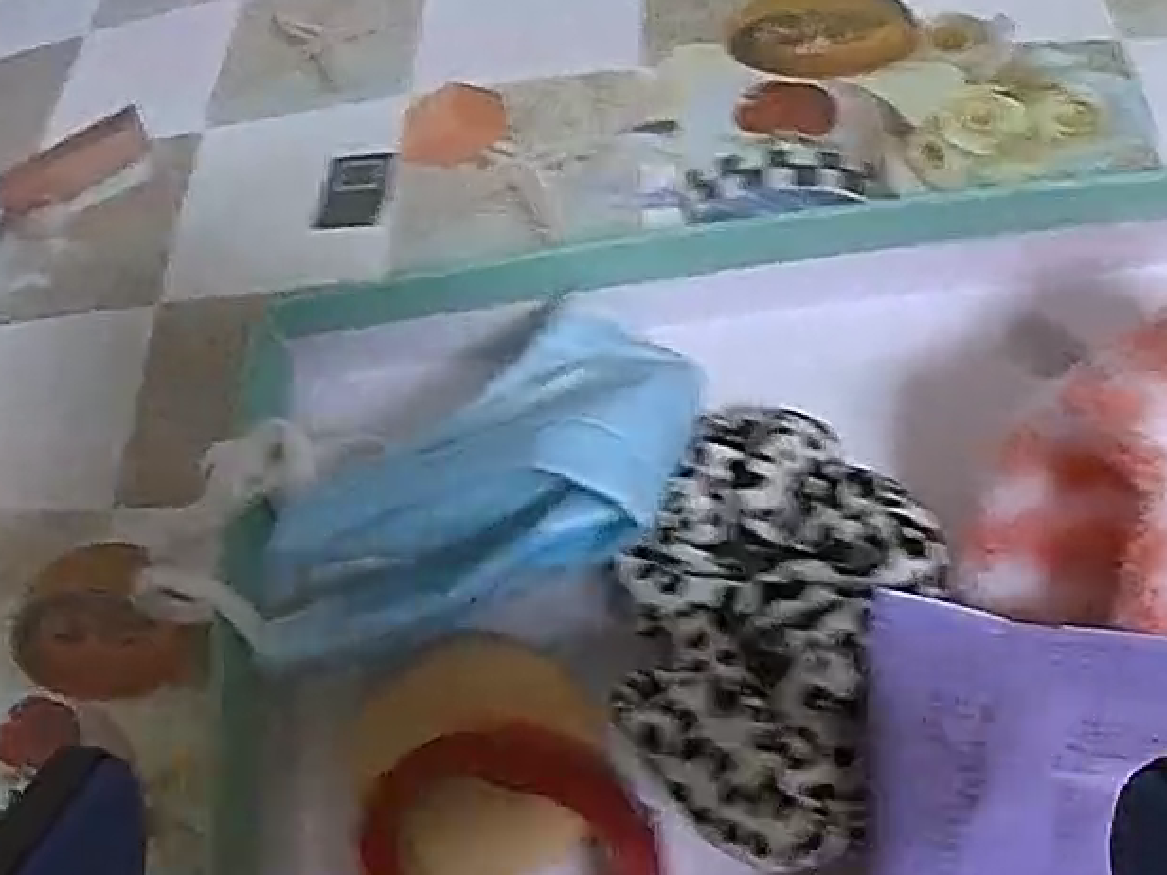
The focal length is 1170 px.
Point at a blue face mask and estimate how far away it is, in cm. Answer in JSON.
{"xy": [559, 459], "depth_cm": 18.6}
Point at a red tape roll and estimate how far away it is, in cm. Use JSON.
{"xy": [518, 758], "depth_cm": 20.3}
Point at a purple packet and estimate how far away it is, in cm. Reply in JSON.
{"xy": [1012, 733], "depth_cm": 16.8}
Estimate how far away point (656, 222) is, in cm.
28.5
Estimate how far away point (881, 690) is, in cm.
17.7
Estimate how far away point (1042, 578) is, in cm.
19.8
